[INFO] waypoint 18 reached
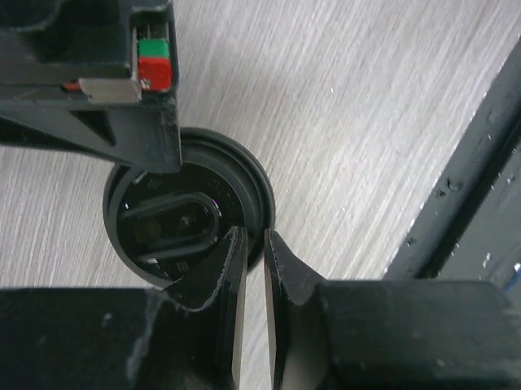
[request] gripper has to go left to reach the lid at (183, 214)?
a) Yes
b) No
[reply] a
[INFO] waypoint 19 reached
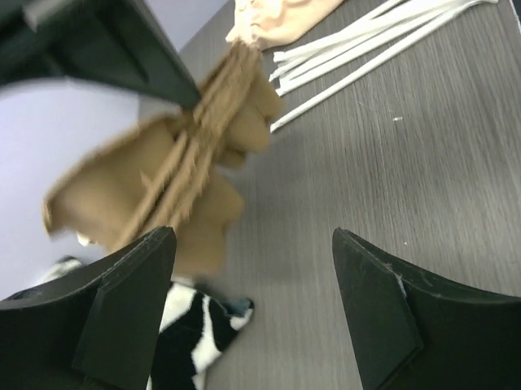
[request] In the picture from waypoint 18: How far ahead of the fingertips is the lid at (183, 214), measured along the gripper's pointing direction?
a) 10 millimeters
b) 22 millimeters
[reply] a
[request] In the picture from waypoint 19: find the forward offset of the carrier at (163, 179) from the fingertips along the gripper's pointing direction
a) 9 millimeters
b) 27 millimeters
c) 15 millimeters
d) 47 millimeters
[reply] d
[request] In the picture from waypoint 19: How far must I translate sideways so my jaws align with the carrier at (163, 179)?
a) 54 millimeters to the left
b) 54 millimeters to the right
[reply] a
